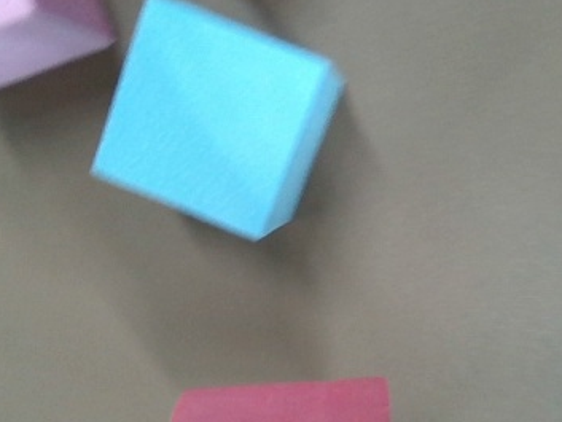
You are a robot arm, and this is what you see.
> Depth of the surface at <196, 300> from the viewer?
Approximately 10.5 inches
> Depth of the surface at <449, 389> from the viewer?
Approximately 9.9 inches
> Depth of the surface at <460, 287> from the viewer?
Approximately 9.7 inches
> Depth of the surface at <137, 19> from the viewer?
Approximately 10.3 inches
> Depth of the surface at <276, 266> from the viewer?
Approximately 10.2 inches
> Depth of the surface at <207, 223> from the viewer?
Approximately 10.4 inches
